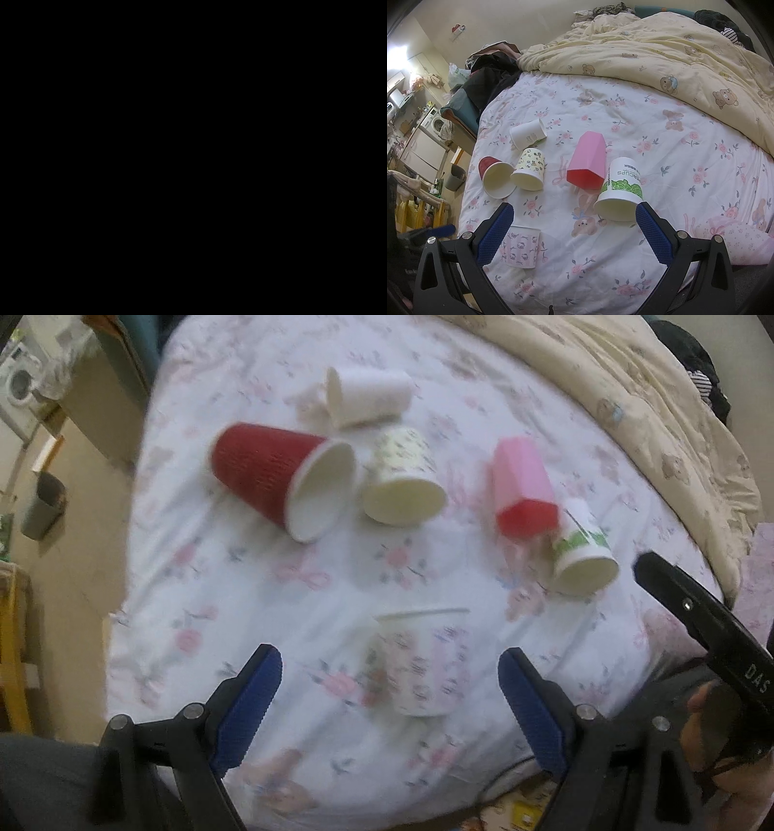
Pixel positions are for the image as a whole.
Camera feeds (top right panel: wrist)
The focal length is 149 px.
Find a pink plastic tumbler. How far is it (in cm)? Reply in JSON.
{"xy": [588, 161], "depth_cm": 23.4}
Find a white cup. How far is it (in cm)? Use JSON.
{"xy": [528, 137], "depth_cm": 35.6}
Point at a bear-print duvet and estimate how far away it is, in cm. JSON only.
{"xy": [664, 56], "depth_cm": 33.4}
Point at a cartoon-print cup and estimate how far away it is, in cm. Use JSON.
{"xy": [529, 171], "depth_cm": 27.0}
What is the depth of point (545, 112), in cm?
45.9
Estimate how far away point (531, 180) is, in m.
0.282
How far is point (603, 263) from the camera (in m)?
0.178
